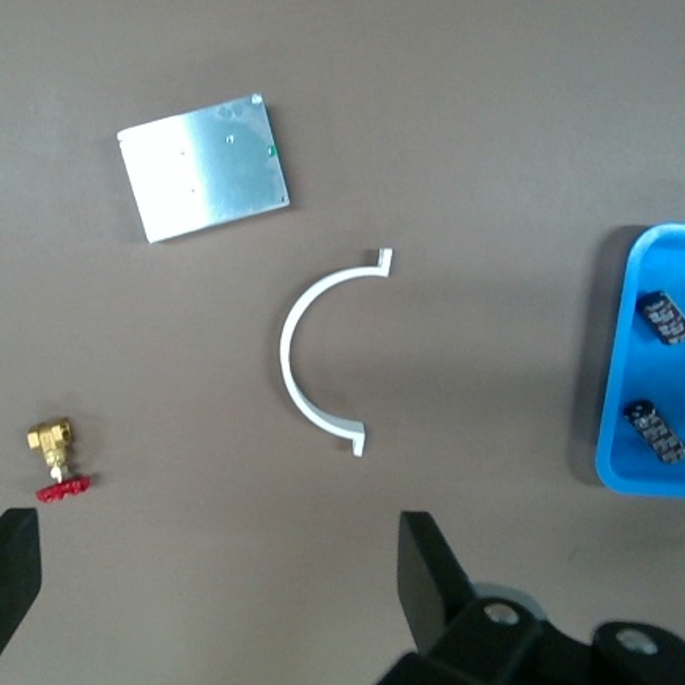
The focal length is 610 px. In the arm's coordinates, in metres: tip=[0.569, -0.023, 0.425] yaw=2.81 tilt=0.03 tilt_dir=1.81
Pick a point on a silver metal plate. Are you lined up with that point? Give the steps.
Silver metal plate: at (200, 166)
Where the gripper would land: (239, 327)
Offset right in the image ≈ -0.030 m
Offset up in the image ≈ 0.149 m
Image right, in the arm's axes = (cos(yaw), sin(yaw)) = (cos(2.81), sin(2.81)) = (-0.946, 0.326)
Image up, in the arm's axes = (-sin(yaw), cos(yaw)) = (-0.326, -0.946)
Move = offset right * image right + offset up * image up = -0.030 * (-0.946, 0.326) + 0.149 * (-0.326, -0.946) = (-0.020, -0.151) m
Goal = tip + move = (0.569, -0.023) + (-0.020, -0.151) = (0.549, -0.174) m
Length of the move = sqrt((-0.020)^2 + (-0.151)^2) = 0.152 m
Lined up (within 0.02 m)? 0.152 >= 0.02, so no
